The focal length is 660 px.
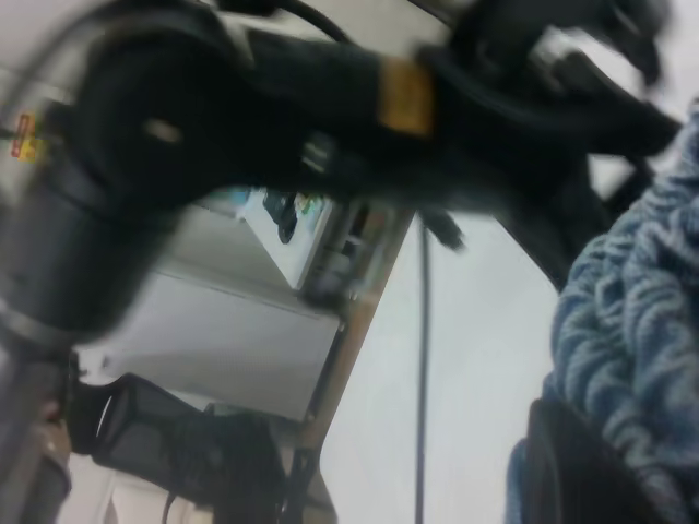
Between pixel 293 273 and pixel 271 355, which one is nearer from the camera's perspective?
pixel 293 273

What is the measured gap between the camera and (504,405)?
57.0cm

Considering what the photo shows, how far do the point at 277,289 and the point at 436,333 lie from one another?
8.632 ft

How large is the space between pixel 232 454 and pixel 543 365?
240.5 cm

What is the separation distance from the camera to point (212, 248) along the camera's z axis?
3.26 metres

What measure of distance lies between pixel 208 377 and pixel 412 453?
8.444ft

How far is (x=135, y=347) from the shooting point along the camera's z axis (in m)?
3.02

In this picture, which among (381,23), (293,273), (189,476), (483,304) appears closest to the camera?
(483,304)

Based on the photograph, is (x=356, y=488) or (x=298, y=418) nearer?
(x=356, y=488)

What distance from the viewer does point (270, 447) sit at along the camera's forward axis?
9.369 feet

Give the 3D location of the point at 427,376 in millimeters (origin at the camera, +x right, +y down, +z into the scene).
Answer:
(89, 114, 705)

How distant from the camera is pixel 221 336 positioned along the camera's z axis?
10.223 ft

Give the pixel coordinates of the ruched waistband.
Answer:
(632, 329)

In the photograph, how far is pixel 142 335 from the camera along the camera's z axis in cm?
301.7

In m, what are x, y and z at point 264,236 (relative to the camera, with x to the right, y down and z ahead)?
(-0.275, -0.114, 2.313)

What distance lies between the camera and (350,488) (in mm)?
803

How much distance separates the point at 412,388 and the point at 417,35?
1.540ft

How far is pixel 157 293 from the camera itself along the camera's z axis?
2996 millimetres
